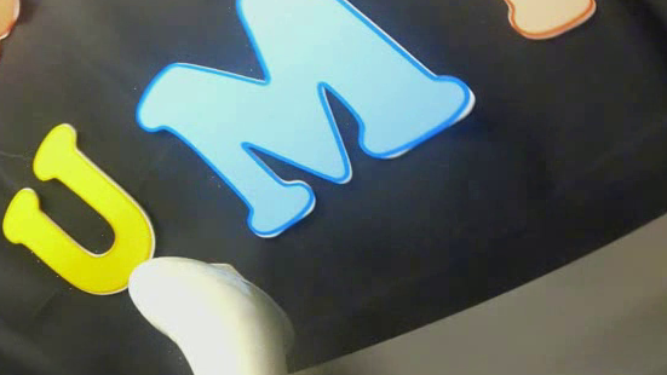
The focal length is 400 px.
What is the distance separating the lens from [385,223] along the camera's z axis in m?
0.503

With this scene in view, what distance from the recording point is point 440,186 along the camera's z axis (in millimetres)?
474

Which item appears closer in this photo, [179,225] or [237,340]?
[237,340]

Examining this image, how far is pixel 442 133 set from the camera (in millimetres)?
447

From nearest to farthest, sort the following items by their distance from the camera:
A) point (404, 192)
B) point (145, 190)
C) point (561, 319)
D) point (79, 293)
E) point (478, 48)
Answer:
point (561, 319) → point (478, 48) → point (404, 192) → point (145, 190) → point (79, 293)

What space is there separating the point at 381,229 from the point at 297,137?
0.168 meters

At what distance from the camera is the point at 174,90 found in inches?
18.64

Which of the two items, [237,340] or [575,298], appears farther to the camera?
[575,298]

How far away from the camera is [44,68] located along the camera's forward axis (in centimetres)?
47.7

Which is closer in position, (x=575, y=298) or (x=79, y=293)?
(x=575, y=298)

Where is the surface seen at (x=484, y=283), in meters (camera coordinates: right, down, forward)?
(0.213, 0.135, 0.509)

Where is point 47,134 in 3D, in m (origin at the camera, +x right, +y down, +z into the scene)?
(-0.434, -0.133, 0.516)

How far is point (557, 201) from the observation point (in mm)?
451

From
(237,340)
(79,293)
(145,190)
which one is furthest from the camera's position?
(79,293)

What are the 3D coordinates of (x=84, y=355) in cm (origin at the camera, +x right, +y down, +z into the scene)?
(-53.7, 39.0, 65.6)

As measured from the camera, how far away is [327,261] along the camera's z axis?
0.538 m

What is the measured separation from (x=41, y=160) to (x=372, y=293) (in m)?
0.580

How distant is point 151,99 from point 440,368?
48.4 cm

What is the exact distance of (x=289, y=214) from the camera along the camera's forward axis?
20.49 inches

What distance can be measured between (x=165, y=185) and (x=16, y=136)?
30.9 cm

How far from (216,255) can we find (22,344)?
60.6 centimetres

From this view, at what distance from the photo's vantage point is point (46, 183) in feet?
1.788

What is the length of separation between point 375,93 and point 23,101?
535 millimetres
